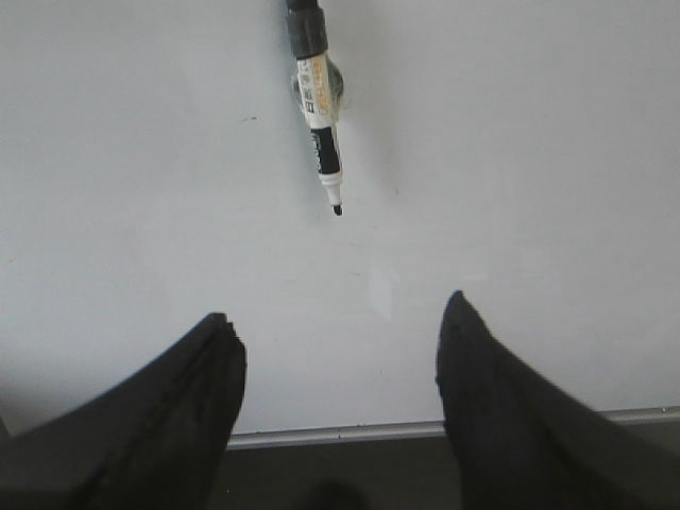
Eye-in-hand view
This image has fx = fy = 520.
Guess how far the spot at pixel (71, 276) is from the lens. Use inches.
around 14.6 inches
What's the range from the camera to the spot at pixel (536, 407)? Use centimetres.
around 7.8 centimetres
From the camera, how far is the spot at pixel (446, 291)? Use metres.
around 0.388 metres
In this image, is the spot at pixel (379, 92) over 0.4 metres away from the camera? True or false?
false
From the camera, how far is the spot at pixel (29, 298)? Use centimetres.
around 37.8 centimetres
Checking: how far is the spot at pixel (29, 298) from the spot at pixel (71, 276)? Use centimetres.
around 3.8 centimetres
